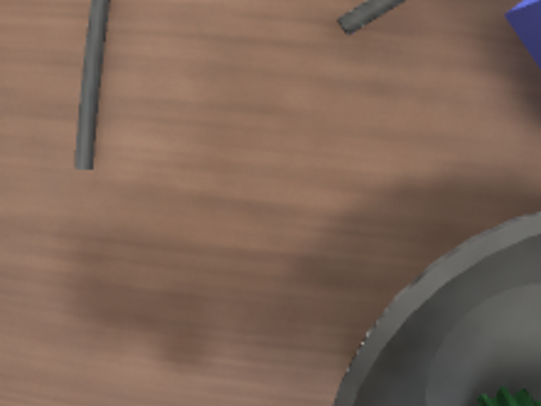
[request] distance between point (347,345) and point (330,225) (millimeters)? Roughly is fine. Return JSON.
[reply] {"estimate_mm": 25}
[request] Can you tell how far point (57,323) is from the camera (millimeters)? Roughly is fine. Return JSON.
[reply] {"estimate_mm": 133}
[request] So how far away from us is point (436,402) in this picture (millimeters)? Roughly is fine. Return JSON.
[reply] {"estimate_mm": 125}
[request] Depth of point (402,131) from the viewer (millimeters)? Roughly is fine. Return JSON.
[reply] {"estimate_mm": 121}
